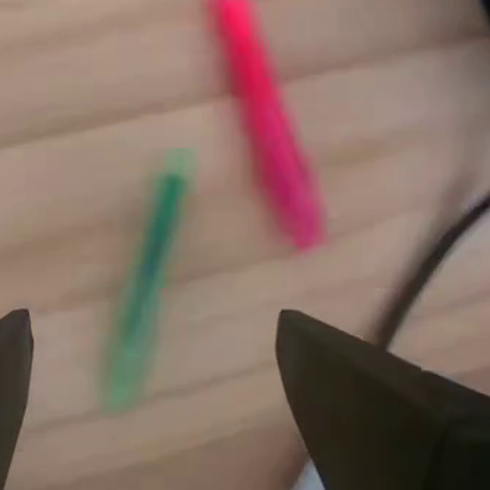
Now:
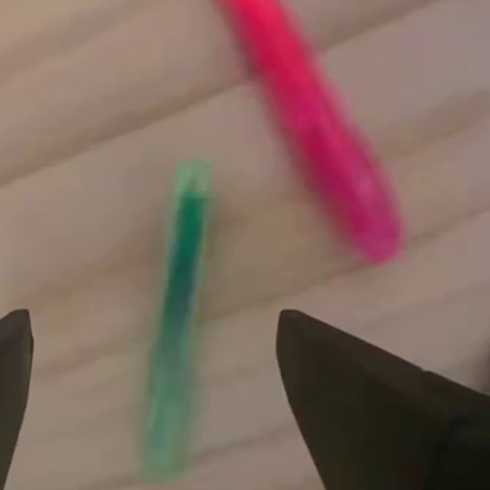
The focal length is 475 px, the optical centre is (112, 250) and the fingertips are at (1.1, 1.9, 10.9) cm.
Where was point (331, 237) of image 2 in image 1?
[268, 228]
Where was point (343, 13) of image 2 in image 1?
[303, 58]
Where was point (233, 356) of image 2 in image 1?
[188, 314]
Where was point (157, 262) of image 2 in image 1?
[129, 230]
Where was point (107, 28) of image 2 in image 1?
[122, 32]
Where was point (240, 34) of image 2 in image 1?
[226, 58]
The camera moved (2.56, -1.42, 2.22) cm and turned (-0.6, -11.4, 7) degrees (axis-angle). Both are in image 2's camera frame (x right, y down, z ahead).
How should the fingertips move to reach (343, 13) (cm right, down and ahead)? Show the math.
In image 1: (303, 58)
Lens distortion: small
Without the rotation = (303, 58) rotated by (0.6, 11.4, -7) degrees = (396, 1)
Parallax in x = 396 - 343 = 53 px
Pixels from centre = 396 - 112 = 284 px
Depth = (focal length * move right - pixels from centre * move ahead) / parallax = (475 * 2.56 - 284 * 2.22) / 53 = (1216 - 630.48) / 53 = 585.52 / 53 = 11.0 cm
Right of the camera = (x - centre x) * depth / focal length = (343 - 112) * 11.0 / 475 = 5.3 cm
Down from the camera = (y - centre y) * depth / focal length = (13 - 250) * 11.0 / 475 = -5.5 cm
From the fingertips = (right, down, depth) - fingertips = (5.3, -5.5, 11.0) - (1.1, 1.9, 10.9) = (4.2, -7.4, 0.1) cm
Is that point where the fingertips would close? no
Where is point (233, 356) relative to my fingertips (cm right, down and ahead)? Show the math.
In image 1: (188, 314)
Lens distortion: small
Without the rotation = (188, 314) rotated by (0.6, 11.4, -7) degrees = (297, 296)
Parallax in x = 297 - 233 = 64 px
Pixels from centre = 297 - 112 = 185 px
Depth = (focal length * move right - pixels from centre * move ahead) / parallax = (475 * 2.56 - 185 * 2.22) / 64 = (1216 - 410.7) / 64 = 805.3 / 64 = 12.6 cm
Right of the camera = (x - centre x) * depth / focal length = (233 - 112) * 12.6 / 475 = 3.2 cm
Down from the camera = (y - centre y) * depth / focal length = (356 - 250) * 12.6 / 475 = 2.8 cm
From the fingertips = (right, down, depth) - fingertips = (3.2, 2.8, 12.6) - (1.1, 1.9, 10.9) = (2.1, 0.9, 1.7) cm
Is that point where the fingertips would close? maybe
